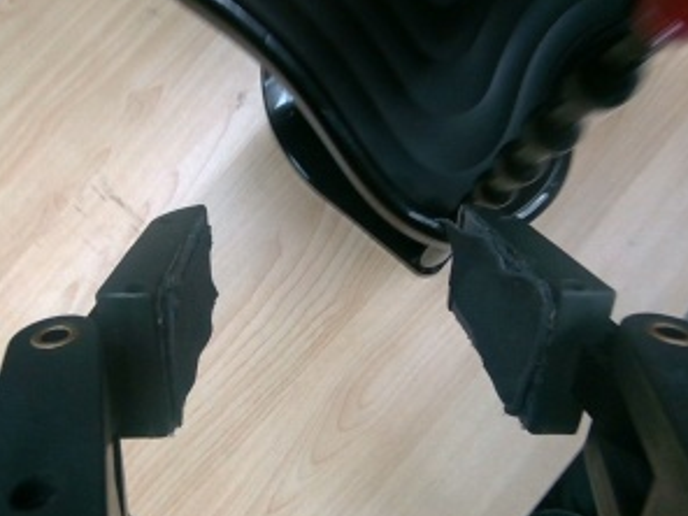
Tell me the distance from the viewpoint to the spot at pixel (70, 173). (Unit: inches) Just the number.
15.3

Tell me the distance from the viewpoint to the spot at pixel (22, 321). (Unit: inches) Just the number.
14.5

Tell me the distance from the viewpoint to the black stand at (433, 103). (Unit: inches) Just the number.
10.7

Tell me the distance from the viewpoint to the spot at pixel (287, 208). (Unit: inches) Just the number.
15.2

Tell me the distance from the viewpoint to the spot at pixel (352, 338). (Unit: inches) Just the number.
14.6

Tell me the distance from the viewpoint to the spot at pixel (233, 59). (Unit: inches) Just the number.
16.0

Tell me how far into the scene the spot at pixel (672, 301) sits, measured from the camera. (Unit: inches) Just the number.
14.9

Please tell me the depth of the spot at pixel (17, 366) as seen from the camera. (Unit: inches) Just the number.
2.6

